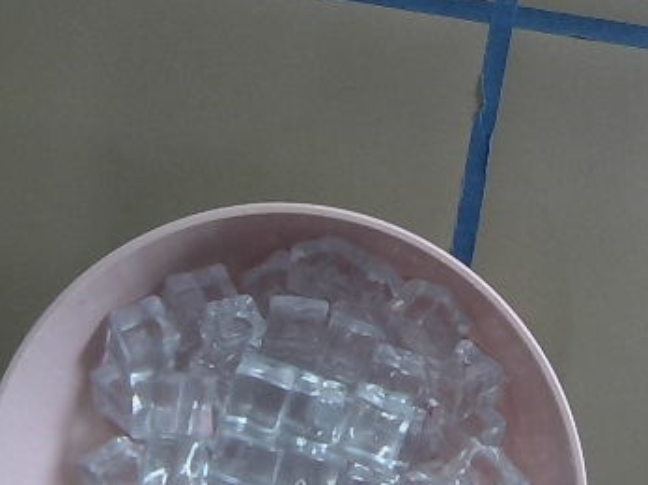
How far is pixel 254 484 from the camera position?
0.332 meters

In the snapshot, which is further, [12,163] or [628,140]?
[12,163]

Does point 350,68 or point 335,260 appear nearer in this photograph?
point 335,260

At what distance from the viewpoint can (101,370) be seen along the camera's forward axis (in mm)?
345

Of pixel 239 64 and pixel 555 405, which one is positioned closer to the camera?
pixel 555 405

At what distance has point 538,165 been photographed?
1.224 feet

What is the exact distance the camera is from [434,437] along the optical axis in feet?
1.105

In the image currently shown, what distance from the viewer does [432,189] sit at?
37.9cm

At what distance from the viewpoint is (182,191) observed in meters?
0.393

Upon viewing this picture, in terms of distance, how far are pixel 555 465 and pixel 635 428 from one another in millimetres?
86

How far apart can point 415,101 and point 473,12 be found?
48mm

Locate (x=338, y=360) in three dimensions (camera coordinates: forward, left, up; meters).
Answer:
(0.332, -0.006, -0.045)

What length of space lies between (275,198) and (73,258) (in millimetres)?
93

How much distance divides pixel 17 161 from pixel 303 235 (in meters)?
0.151

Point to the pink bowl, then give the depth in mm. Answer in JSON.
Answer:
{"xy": [284, 219], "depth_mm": 299}

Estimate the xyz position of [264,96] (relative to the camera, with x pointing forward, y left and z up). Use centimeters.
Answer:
(38.7, 2.7, 6.6)

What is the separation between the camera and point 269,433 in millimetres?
330

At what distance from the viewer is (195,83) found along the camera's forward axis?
0.390 m
